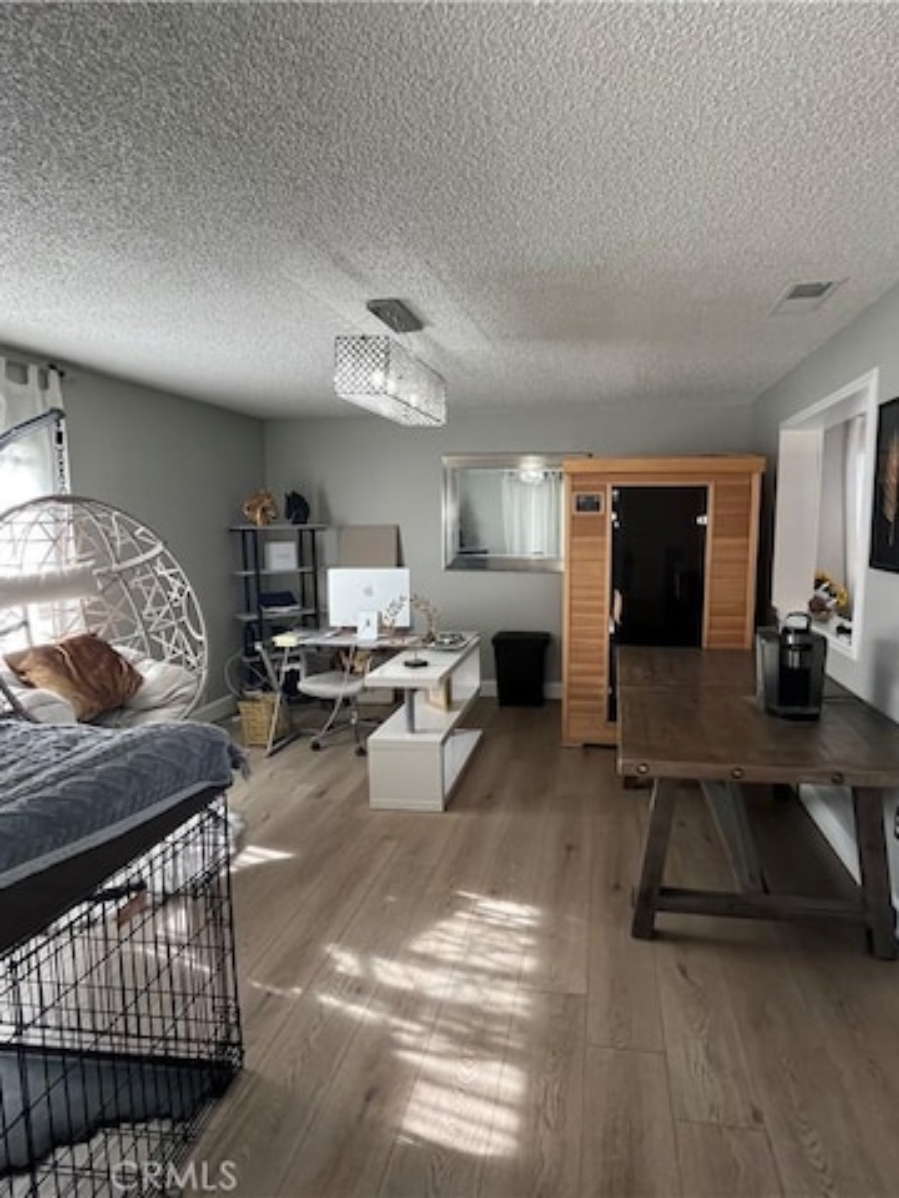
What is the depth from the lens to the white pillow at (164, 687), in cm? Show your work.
Edge pixels: (137, 689), (198, 688)
Physical size parallel to the image plane ≈ 29.6 cm
Size in pixels = √((198 - 137)² + (689 - 688)²) = 61 px
Focal length ≈ 630 px
Distance from the camera = focal length · physical size / size in pixels = 630 · 29.6 / 61 = 305.7 cm
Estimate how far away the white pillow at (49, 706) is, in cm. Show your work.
Edge pixels: (13, 690), (78, 722)
Physical size parallel to the image plane ≈ 28.4 cm
Size in pixels = √((78 - 13)² + (722 - 690)²) = 72 px
Distance from the camera = focal length · physical size / size in pixels = 630 · 28.4 / 72 = 248.5 cm
